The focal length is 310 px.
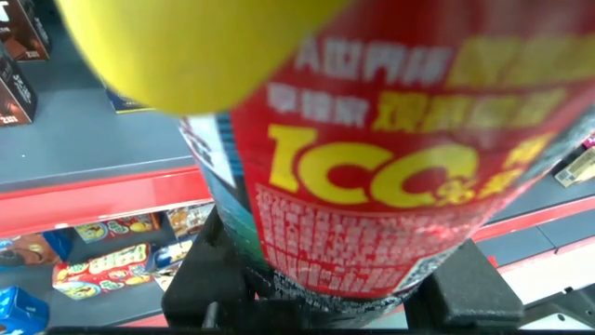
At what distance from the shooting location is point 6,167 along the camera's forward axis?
0.245 m

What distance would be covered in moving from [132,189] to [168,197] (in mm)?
31

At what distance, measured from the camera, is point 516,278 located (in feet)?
3.582

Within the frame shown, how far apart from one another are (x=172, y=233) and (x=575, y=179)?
108.7 cm

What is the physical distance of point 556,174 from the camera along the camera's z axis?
35.12 inches

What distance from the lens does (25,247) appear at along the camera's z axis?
514mm

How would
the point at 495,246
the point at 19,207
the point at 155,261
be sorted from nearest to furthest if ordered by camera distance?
the point at 19,207
the point at 155,261
the point at 495,246

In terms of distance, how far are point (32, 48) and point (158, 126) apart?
7.29 inches

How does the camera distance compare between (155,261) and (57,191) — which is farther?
(155,261)

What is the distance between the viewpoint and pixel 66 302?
0.531 metres

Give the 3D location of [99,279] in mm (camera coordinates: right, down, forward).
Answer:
(-339, 186, 505)

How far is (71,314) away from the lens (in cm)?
52.4

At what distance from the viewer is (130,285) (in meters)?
0.561

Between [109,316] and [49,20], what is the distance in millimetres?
478

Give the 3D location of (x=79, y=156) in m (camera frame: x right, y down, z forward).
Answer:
(-0.192, -0.012, 0.261)

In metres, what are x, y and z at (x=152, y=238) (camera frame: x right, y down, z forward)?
(-0.298, 0.140, 0.613)

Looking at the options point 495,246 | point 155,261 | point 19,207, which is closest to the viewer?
point 19,207

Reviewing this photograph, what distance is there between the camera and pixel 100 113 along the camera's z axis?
0.298 meters

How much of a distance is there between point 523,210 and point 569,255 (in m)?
0.680

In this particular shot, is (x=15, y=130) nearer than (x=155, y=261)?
Yes

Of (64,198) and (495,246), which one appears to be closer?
(64,198)

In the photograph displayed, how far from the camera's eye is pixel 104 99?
12.25 inches

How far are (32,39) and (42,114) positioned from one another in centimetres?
10.6
